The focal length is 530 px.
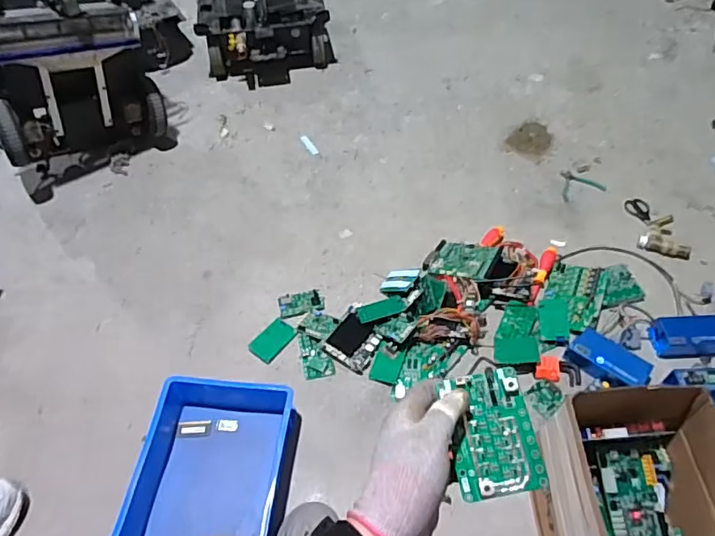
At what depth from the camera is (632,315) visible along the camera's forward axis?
1.167 metres

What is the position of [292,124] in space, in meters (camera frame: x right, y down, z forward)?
(-0.204, -0.449, 1.670)

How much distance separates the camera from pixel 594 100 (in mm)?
1677

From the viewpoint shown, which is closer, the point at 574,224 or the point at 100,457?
the point at 100,457

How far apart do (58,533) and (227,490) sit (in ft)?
1.004

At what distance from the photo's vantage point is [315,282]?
1.304 m

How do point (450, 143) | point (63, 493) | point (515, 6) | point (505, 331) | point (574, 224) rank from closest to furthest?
point (63, 493) < point (505, 331) < point (574, 224) < point (450, 143) < point (515, 6)

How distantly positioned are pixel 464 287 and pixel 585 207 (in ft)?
1.588

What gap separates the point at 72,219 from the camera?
1.448 m

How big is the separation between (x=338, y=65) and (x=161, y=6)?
2.070 ft

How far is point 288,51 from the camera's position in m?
1.771

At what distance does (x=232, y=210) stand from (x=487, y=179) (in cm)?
71.6

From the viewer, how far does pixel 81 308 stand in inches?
49.98

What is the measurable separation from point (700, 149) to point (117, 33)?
1.619 meters

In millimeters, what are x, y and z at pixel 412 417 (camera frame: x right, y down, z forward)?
(46, 124, 440)

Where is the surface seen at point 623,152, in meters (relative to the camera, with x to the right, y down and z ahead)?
(0.761, -0.329, 1.524)

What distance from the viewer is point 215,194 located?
4.849ft

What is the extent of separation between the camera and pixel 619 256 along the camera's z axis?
130.3 centimetres

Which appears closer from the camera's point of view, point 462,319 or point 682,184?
point 462,319

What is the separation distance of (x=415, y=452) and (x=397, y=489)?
29 millimetres

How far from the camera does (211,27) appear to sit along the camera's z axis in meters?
1.694

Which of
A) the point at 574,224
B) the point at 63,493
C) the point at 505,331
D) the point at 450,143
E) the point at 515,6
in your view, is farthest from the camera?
the point at 515,6

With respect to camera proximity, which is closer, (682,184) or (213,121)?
(682,184)
